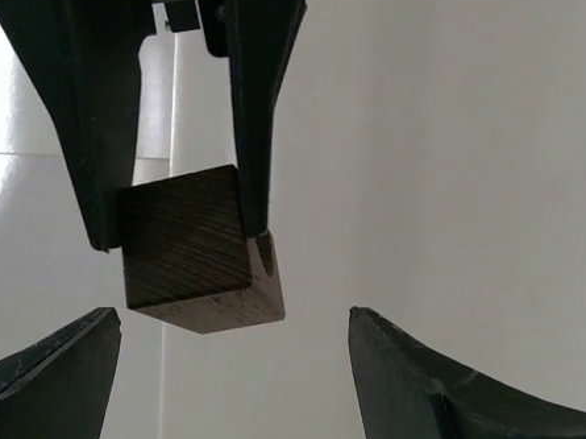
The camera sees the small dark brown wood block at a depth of 11.9 cm.
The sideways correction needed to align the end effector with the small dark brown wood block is 0.4 cm left.
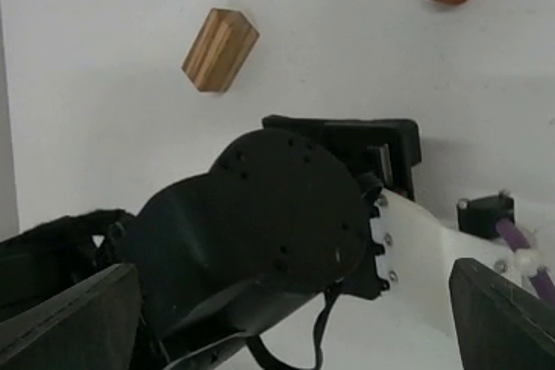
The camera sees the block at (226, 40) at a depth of 44.2 cm.
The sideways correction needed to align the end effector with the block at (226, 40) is 5.9 cm left.
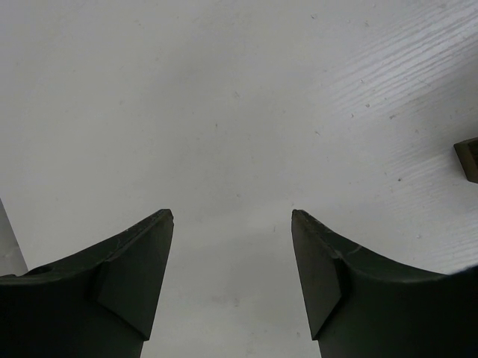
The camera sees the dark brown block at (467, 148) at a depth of 18.7 cm.
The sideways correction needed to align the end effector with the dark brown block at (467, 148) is 15.3 cm right.
